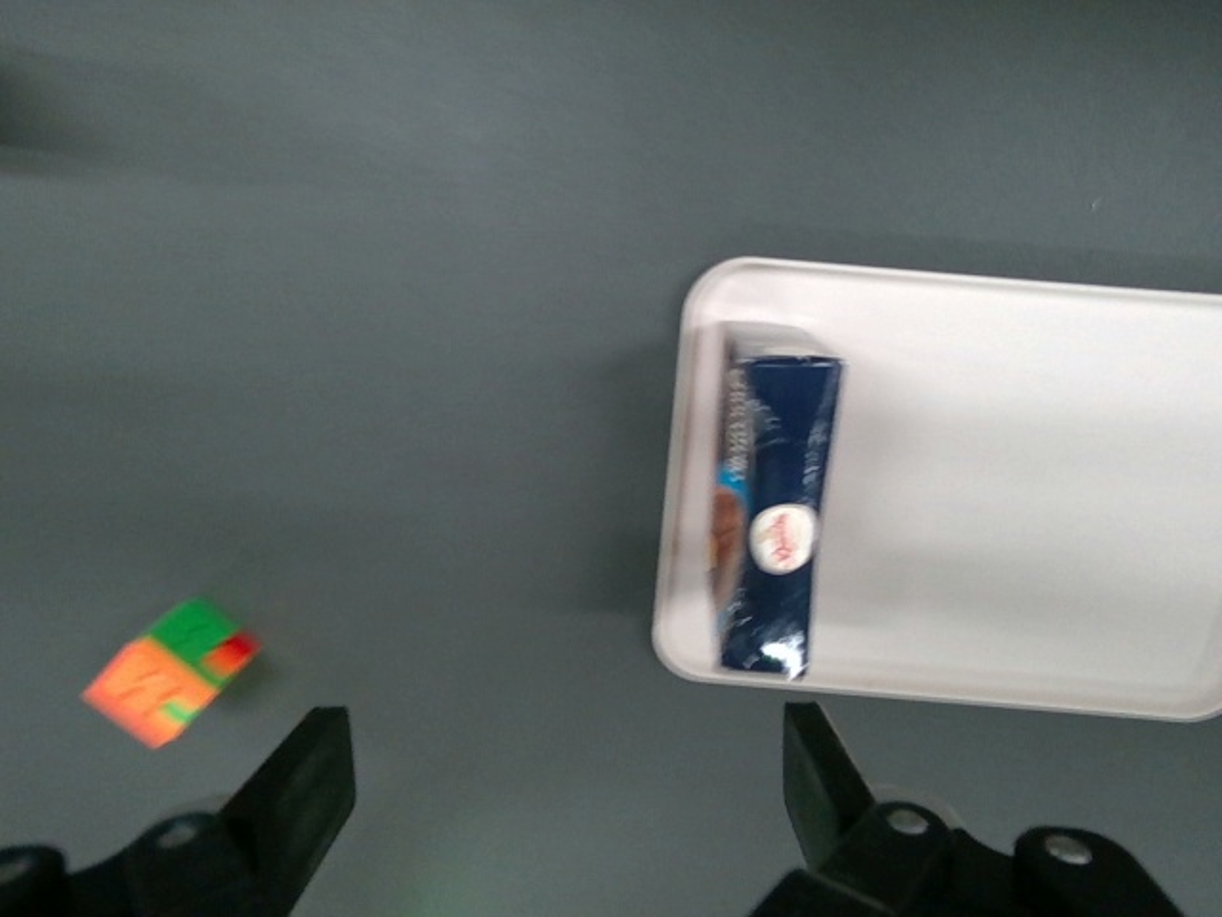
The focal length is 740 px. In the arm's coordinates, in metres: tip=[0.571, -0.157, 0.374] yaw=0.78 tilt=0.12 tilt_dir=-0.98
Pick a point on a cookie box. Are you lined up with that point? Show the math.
Cookie box: at (779, 516)
Where the gripper would land: (602, 430)
Offset right in the image ≈ 0.081 m
Offset up in the image ≈ -0.019 m
Image right, in the arm's axes = (cos(yaw), sin(yaw)) = (cos(0.78), sin(0.78)) = (0.711, 0.703)
Image up, in the arm's axes = (-sin(yaw), cos(yaw)) = (-0.703, 0.711)
Move = offset right * image right + offset up * image up = 0.081 * (0.711, 0.703) + (-0.019) * (-0.703, 0.711) = (0.071, 0.043) m
New position = tip + move = (0.571, -0.157) + (0.071, 0.043) = (0.642, -0.114) m
Length of the move = sqrt(0.071^2 + 0.043^2) = 0.083 m
Lined up (within 0.02 m)? 0.083 >= 0.02, so no
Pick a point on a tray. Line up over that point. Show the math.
Tray: at (993, 480)
Where the gripper would land: (602, 430)
Offset right in the image ≈ 0.219 m
Offset up in the image ≈ -0.029 m
Image right, in the arm's axes = (cos(yaw), sin(yaw)) = (cos(0.78), sin(0.78)) = (0.711, 0.703)
Image up, in the arm's axes = (-sin(yaw), cos(yaw)) = (-0.703, 0.711)
Move = offset right * image right + offset up * image up = 0.219 * (0.711, 0.703) + (-0.029) * (-0.703, 0.711) = (0.176, 0.133) m
New position = tip + move = (0.571, -0.157) + (0.176, 0.133) = (0.747, -0.024) m
Length of the move = sqrt(0.176^2 + 0.133^2) = 0.221 m
Lined up already (within 0.02 m)? 0.221 >= 0.02, so no
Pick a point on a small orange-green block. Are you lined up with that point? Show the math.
Small orange-green block: at (170, 675)
Where the gripper would land: (602, 430)
Offset right in the image ≈ -0.251 m
Offset up in the image ≈ -0.136 m
Image right, in the arm's axes = (cos(yaw), sin(yaw)) = (cos(0.78), sin(0.78)) = (0.711, 0.703)
Image up, in the arm's axes = (-sin(yaw), cos(yaw)) = (-0.703, 0.711)
Move = offset right * image right + offset up * image up = -0.251 * (0.711, 0.703) + (-0.136) * (-0.703, 0.711) = (-0.083, -0.273) m
New position = tip + move = (0.571, -0.157) + (-0.083, -0.273) = (0.488, -0.430) m
Length of the move = sqrt((-0.083)^2 + (-0.273)^2) = 0.285 m
Lined up (within 0.02 m)? 0.285 >= 0.02, so no
